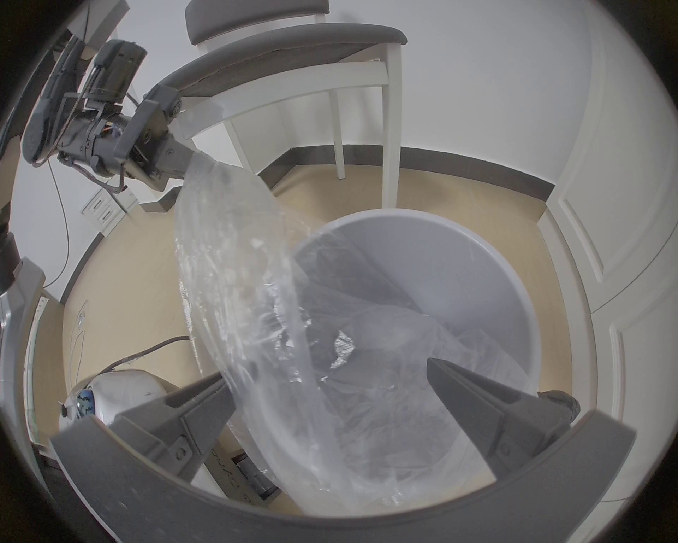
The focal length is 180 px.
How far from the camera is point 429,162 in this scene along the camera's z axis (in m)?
0.63

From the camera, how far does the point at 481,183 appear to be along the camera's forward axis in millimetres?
594

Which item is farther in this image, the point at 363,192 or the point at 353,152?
the point at 353,152

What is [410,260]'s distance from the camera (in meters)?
0.19

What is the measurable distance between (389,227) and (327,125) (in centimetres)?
73.8

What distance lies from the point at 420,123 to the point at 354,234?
0.67m

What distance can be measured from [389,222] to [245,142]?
658mm

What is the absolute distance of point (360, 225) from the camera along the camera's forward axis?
0.18 metres

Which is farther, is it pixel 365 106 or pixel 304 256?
pixel 365 106

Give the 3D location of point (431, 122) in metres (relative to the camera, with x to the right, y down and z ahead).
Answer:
(0.336, -0.545, 0.505)

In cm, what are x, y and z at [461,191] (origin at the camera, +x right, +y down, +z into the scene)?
(45.3, -30.2, 57.0)

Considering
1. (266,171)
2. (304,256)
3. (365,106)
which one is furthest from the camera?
(266,171)

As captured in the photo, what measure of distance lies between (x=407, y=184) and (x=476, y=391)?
710 mm

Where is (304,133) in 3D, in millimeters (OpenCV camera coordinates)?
(-156, -624, 693)

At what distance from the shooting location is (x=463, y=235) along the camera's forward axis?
0.14m

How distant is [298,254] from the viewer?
0.17 meters

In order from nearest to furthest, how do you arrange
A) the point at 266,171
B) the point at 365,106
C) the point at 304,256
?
the point at 304,256
the point at 365,106
the point at 266,171

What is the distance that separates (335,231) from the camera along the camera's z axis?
0.18m

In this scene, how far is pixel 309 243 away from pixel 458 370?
0.15 m

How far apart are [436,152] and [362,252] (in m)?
0.70

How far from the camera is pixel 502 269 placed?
4.75 inches

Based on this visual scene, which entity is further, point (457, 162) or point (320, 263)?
point (457, 162)

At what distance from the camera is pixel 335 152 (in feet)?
1.98
